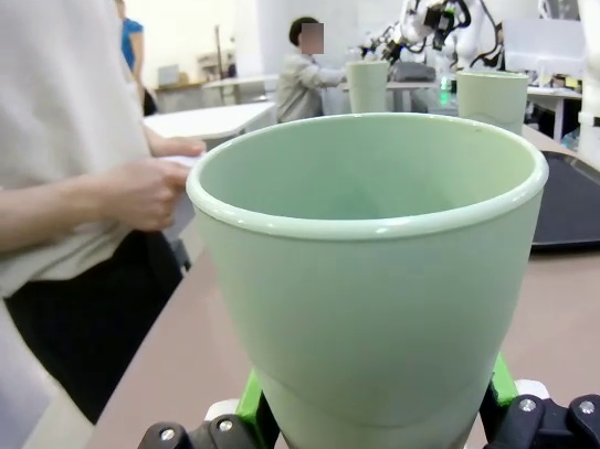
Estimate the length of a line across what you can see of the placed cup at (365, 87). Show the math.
Actual size: about 7.4 cm
Endpoints: (349, 87), (386, 87)
Size in the image = 386 - 349 = 37 px
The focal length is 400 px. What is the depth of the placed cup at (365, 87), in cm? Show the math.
Depth = focal length * actual size / size in the image = 400 * 7.4 / 37 = 80.0 cm
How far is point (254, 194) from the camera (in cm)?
10.8
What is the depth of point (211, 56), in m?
4.472
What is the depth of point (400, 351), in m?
0.068
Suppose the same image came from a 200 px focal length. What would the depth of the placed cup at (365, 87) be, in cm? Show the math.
Depth = focal length * actual size / size in the image = 200 * 7.4 / 37 = 40.0 cm
